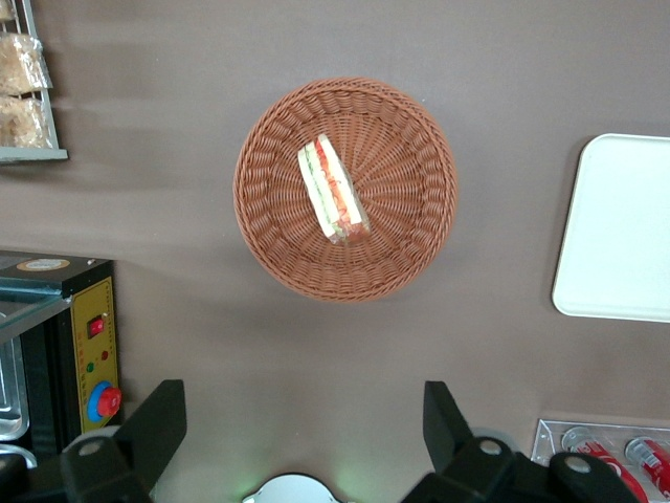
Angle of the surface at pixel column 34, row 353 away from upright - 74°
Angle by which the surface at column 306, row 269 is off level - 49°
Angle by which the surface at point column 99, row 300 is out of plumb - 2°
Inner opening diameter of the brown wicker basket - 274 mm
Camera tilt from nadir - 13°
